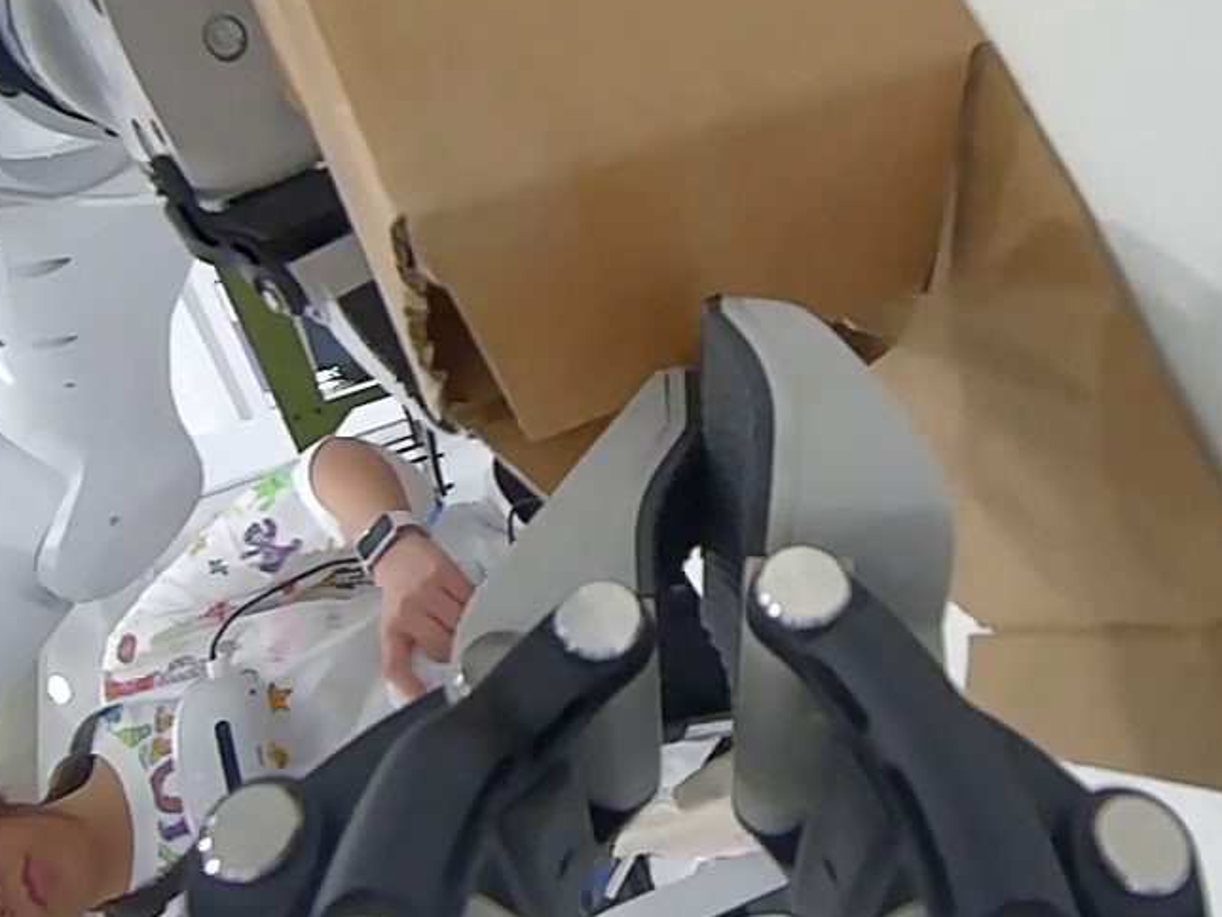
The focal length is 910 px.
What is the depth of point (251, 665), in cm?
83.5
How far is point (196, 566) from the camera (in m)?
0.839
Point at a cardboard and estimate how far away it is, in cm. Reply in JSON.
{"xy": [604, 10], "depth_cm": 11.1}
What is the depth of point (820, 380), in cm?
10.2
